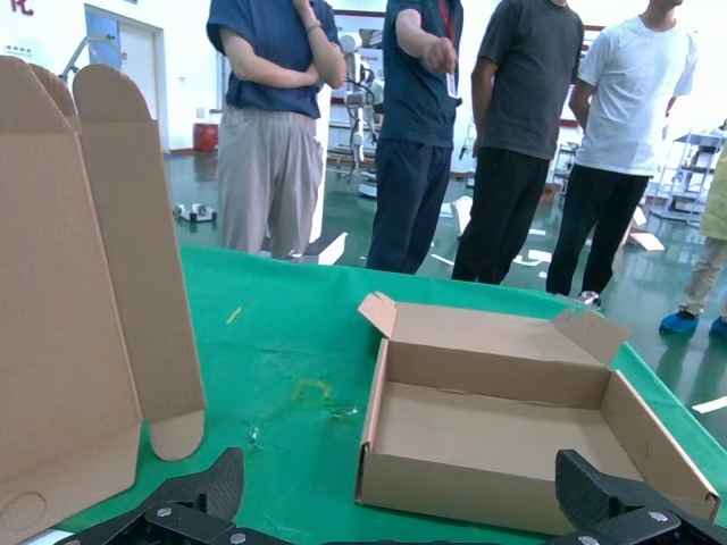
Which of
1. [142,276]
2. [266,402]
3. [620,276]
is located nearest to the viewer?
[142,276]

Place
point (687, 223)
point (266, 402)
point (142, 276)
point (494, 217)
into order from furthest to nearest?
point (687, 223)
point (494, 217)
point (266, 402)
point (142, 276)

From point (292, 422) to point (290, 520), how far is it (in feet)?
0.352

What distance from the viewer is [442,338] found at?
19.92 inches

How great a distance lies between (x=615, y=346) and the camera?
19.01 inches

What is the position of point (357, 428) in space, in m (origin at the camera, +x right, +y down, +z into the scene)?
(-0.008, 0.144, 0.419)

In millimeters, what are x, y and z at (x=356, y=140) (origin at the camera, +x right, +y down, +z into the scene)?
(-94, -1297, 4271)

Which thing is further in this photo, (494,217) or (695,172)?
(695,172)

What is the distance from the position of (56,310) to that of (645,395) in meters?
0.598

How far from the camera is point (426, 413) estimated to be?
449mm

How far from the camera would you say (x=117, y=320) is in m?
0.339

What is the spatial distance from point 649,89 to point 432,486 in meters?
2.168

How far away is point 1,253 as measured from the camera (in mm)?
279

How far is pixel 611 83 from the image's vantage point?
6.301 feet

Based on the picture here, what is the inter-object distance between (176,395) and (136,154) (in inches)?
7.77

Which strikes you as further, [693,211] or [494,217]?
[693,211]

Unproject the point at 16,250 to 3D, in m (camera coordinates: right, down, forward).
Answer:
(-0.226, -0.016, 0.284)

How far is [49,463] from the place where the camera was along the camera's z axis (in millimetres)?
328

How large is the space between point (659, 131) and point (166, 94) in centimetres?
546.0

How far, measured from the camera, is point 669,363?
201.6cm

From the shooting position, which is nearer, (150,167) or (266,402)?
(150,167)

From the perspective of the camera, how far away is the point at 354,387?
48.0cm

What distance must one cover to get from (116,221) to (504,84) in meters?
1.735
